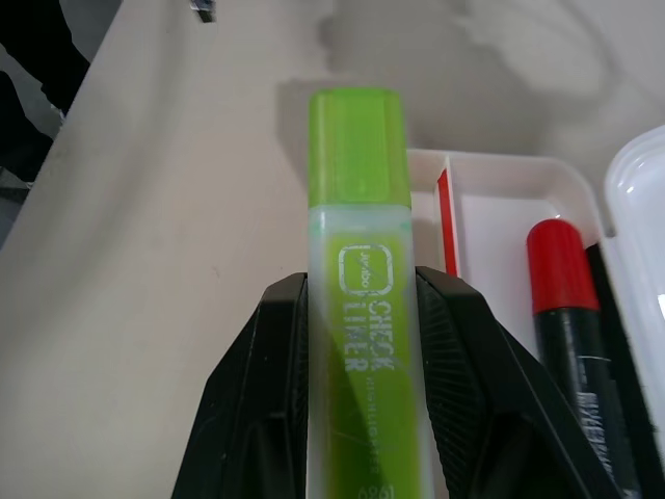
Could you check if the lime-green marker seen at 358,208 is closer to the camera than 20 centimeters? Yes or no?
yes
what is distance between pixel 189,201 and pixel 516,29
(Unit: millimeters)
176 millimeters
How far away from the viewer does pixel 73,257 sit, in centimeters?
14.7 centimeters
